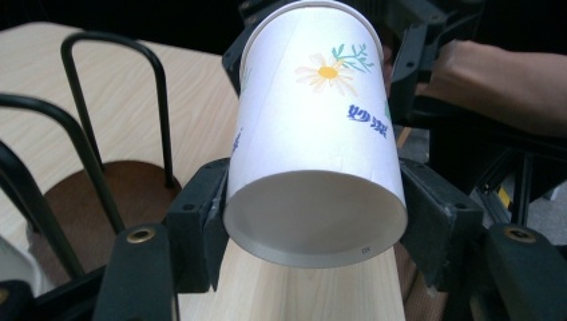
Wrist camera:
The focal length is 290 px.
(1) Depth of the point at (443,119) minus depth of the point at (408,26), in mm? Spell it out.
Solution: Two hundred ten millimetres.
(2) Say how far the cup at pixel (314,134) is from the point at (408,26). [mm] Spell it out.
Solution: One hundred seven millimetres.
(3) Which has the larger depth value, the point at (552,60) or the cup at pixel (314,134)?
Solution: The point at (552,60).
